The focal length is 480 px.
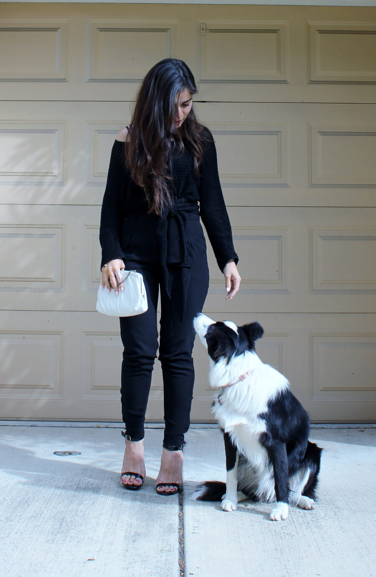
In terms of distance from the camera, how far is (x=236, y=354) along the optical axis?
1.82 meters

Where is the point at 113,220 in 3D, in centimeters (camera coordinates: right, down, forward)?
(-33, -30, 208)

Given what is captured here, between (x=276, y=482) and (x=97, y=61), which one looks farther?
(x=97, y=61)

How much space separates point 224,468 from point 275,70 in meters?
2.54

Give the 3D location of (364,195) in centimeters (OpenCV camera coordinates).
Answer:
(119, -62, 320)

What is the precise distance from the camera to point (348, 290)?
320cm

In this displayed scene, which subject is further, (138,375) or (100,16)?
(100,16)

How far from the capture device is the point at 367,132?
3.21m

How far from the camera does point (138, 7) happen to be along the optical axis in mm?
3191

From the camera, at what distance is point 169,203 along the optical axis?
2.01 metres

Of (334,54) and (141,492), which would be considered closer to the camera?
(141,492)

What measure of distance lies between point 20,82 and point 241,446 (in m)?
2.75

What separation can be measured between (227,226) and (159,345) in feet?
2.04

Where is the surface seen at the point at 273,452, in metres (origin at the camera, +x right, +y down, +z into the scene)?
(0.32, 0.61, 1.79)

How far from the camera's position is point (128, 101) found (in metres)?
3.19

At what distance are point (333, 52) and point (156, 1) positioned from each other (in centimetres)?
123

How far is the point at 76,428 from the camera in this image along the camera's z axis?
3.04 meters

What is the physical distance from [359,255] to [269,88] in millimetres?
1272

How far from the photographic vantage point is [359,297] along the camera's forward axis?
3.19m

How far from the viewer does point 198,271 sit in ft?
6.81

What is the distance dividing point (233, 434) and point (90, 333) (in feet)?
5.19
